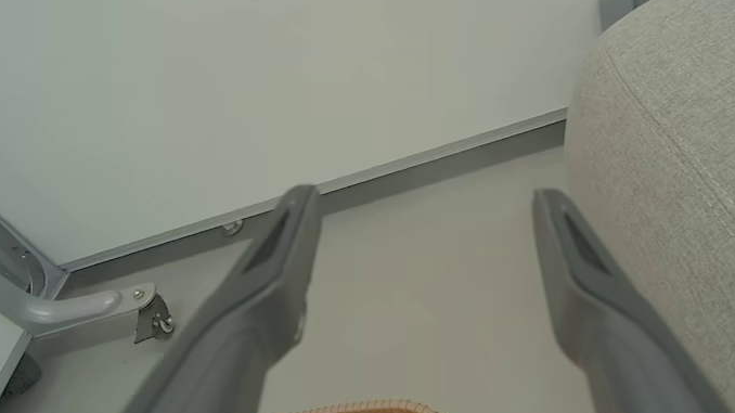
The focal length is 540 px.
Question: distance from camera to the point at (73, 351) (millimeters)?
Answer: about 943 mm

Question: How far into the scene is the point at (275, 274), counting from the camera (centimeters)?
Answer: about 8.8 cm

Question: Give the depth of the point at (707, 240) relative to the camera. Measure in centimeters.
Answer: about 24.5 cm

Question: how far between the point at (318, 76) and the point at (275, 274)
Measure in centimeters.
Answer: about 66.8 cm

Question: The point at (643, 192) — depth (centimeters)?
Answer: about 29.6 cm

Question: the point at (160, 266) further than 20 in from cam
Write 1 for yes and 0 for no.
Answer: 1

